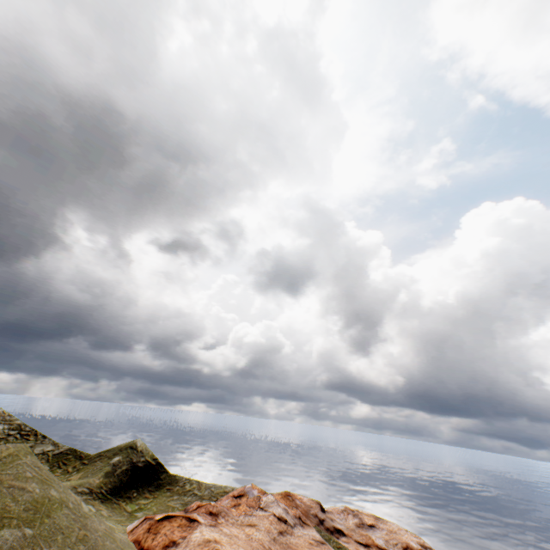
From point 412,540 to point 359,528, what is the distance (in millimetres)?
7228

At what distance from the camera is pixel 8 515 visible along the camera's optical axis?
38.1 ft

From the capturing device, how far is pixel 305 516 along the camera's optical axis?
27859mm

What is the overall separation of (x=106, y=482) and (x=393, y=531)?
3364cm

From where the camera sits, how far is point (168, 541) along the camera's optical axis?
54.0ft

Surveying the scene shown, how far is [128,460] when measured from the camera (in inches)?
1187

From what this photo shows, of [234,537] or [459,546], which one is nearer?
[234,537]

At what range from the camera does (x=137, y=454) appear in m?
31.2

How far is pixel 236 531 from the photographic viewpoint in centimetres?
1914

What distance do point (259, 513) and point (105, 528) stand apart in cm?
1207

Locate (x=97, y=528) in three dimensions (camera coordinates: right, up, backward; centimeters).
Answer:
(-950, -1360, -1473)

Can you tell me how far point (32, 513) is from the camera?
12320mm

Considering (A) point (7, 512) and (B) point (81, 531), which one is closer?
(A) point (7, 512)

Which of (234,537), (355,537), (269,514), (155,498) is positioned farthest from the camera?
(355,537)

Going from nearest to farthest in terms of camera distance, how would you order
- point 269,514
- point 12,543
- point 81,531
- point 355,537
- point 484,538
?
point 12,543 → point 81,531 → point 269,514 → point 355,537 → point 484,538

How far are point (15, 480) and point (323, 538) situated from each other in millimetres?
26719

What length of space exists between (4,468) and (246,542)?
14.8m

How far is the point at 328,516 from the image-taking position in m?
30.6

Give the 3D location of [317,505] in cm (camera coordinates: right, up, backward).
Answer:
(470, -2550, -3039)

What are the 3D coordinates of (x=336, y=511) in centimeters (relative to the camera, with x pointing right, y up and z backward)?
(735, -2833, -3291)

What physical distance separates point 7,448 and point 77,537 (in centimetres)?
594

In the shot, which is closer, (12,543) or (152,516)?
(12,543)

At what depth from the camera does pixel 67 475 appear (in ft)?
96.4
